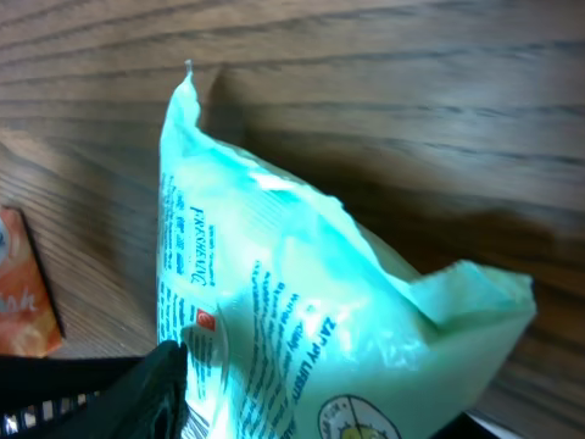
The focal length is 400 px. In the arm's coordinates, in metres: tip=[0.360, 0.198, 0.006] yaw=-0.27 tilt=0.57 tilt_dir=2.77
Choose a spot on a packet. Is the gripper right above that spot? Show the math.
Packet: pixel (350, 348)
Spot straight below the gripper: (277, 363)
Offset right in the image ≈ 0.021 m
Offset up in the image ≈ 0.021 m
Image right, in the arm's axes = (cos(yaw), sin(yaw)) = (cos(-0.27), sin(-0.27)) = (0.964, -0.267)
Image up, in the arm's axes = (-sin(yaw), cos(yaw)) = (0.267, 0.964)
Move = offset right × image right + offset up × image up = 0.021 × (0.964, -0.267) + 0.021 × (0.267, 0.964) = (0.026, 0.015) m
Goal = tip + move = (0.360, 0.198) + (0.026, 0.015) = (0.386, 0.213) m
Length of the move = √(0.026² + 0.015²) = 0.030 m
Lined up (within 0.02 m)? 0.030 ≥ 0.02, so no
